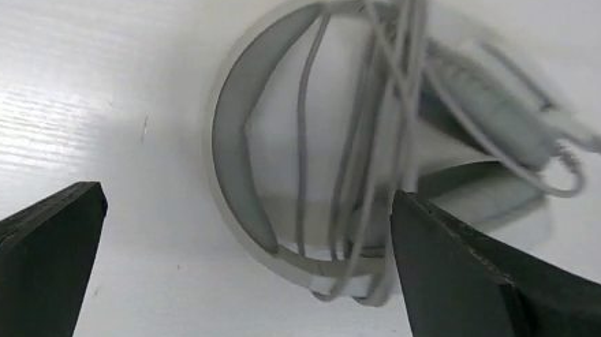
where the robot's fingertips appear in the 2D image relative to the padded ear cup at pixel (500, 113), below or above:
below
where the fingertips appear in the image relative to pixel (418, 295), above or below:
above
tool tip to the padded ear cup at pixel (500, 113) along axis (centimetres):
10.2
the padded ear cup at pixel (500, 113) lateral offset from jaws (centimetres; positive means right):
12.6
